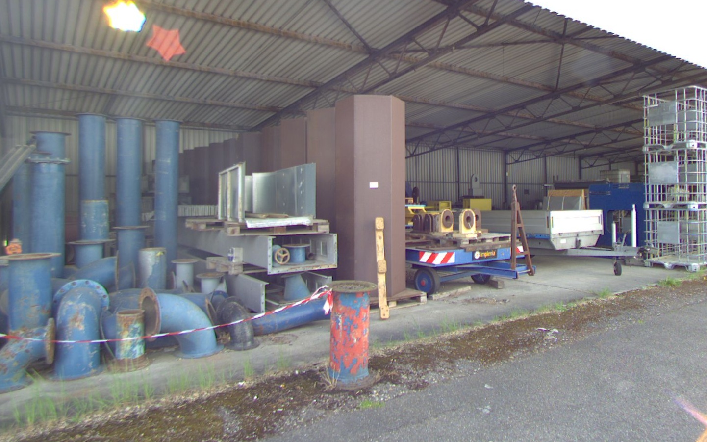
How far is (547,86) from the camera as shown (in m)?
15.6

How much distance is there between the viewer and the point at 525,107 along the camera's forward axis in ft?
61.2

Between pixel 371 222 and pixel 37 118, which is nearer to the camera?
pixel 371 222

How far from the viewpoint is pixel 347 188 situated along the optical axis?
6357 millimetres

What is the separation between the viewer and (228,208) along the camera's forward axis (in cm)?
760

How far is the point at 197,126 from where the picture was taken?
707 inches

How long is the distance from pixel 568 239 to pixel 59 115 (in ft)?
50.2

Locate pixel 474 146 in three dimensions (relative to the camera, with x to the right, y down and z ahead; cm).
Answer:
(653, -383, 2580)

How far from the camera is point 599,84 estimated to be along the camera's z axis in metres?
16.1

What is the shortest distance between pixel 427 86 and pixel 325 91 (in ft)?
10.7

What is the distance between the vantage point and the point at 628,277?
8.19 metres

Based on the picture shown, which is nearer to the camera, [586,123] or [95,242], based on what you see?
[95,242]

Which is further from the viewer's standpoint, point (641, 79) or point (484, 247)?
point (641, 79)

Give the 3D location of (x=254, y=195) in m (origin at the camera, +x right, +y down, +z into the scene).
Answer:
(-1.44, -0.37, 7.20)

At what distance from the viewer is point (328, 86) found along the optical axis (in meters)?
13.8

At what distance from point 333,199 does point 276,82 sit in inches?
326

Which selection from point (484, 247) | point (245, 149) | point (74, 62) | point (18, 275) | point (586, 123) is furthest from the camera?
point (586, 123)

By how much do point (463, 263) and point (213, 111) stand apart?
12381 millimetres

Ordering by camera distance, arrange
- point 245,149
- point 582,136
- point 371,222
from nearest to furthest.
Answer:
point 371,222 → point 245,149 → point 582,136

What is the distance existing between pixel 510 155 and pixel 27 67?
75.0 feet

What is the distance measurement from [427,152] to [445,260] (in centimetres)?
1791

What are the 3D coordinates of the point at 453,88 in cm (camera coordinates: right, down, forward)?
(328, -419, 1560)

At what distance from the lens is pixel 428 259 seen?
6717mm
